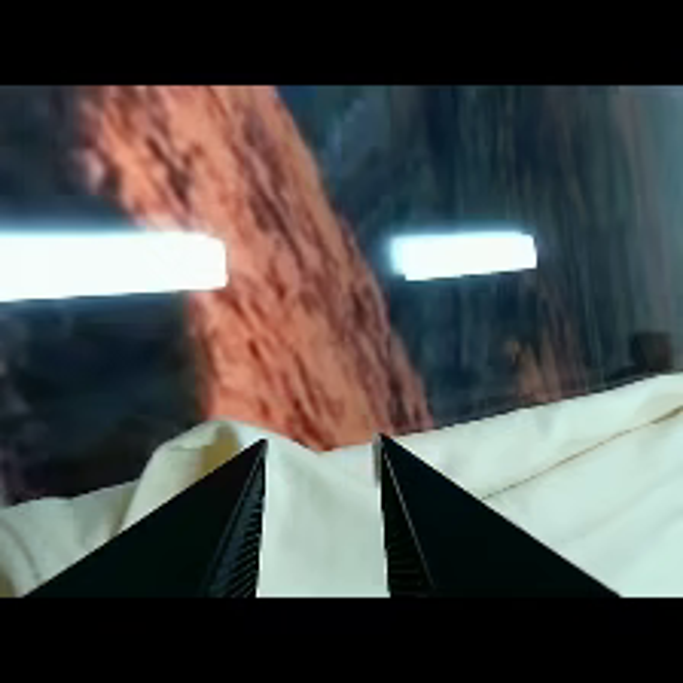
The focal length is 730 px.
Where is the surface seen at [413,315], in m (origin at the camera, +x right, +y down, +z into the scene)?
(0.041, -0.017, 0.321)

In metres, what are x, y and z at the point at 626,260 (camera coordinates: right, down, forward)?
(0.192, -0.058, 0.455)

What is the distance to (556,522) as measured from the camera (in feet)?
1.230

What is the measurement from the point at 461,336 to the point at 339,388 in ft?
0.268

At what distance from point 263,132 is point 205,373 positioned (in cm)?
9.2

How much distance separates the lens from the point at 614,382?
437 mm

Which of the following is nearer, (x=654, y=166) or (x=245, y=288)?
(x=245, y=288)

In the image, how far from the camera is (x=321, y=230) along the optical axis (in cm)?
28.7

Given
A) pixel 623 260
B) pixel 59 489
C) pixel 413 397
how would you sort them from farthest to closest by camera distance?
pixel 623 260
pixel 413 397
pixel 59 489

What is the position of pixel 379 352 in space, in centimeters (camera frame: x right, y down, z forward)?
(2.6, 0.0, 30.6)

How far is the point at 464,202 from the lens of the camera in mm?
348

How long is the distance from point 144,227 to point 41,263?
3.7cm

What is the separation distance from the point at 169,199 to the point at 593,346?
0.914 feet

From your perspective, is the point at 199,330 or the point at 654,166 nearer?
the point at 199,330

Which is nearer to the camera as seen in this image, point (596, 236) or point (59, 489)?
point (59, 489)

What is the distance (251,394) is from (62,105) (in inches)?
4.41

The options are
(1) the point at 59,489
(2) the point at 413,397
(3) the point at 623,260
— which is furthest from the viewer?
(3) the point at 623,260

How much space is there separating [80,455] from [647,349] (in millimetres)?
379

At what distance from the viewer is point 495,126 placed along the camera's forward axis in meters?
0.366

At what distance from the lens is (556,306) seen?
1.306 feet

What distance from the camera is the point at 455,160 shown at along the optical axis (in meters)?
0.343

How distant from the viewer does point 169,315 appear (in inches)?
9.49

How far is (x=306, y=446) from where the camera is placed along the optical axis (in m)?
0.278
